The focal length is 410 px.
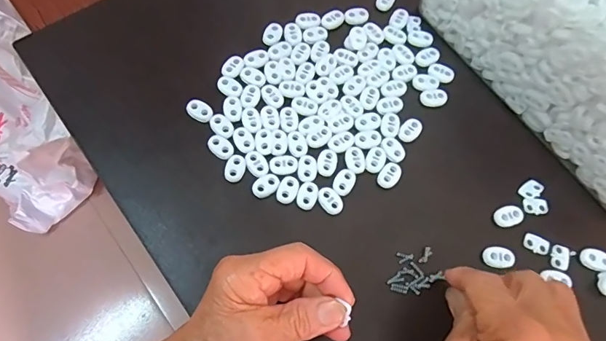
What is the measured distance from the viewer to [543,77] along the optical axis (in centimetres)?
34.3

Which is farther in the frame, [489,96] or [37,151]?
[37,151]

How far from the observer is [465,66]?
395 millimetres

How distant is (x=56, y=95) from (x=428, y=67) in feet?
1.07

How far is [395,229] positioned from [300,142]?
0.10m

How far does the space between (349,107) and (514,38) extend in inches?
5.26

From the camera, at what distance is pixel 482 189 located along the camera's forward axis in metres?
0.35

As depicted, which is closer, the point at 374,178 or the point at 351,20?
the point at 374,178

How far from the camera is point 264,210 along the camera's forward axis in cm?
31.4

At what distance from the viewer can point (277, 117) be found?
0.34 meters

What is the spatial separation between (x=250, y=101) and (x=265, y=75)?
0.03 meters

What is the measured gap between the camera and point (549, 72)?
0.34 meters

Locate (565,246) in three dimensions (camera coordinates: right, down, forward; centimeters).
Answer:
(20.1, 6.0, 34.3)

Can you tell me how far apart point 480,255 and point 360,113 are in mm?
145

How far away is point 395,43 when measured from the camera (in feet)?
1.29

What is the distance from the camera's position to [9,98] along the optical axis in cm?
90.7

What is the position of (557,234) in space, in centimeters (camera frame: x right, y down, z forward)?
(19.8, 5.2, 34.8)

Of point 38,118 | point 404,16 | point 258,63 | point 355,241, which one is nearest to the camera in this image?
point 355,241

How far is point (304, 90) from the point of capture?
0.36m

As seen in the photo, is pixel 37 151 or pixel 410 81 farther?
pixel 37 151

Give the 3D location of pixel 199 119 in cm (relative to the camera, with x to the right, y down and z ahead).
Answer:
(-8.5, -4.2, 33.2)

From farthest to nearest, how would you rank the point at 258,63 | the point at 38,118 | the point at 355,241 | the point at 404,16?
the point at 38,118
the point at 404,16
the point at 258,63
the point at 355,241

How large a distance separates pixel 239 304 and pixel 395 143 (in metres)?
0.19
